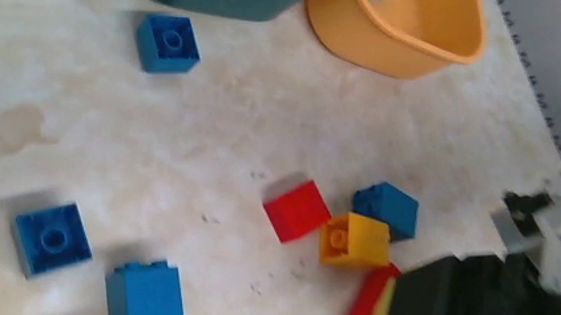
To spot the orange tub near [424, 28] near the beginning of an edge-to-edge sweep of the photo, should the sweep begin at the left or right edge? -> right
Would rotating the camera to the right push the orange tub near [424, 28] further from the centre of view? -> no
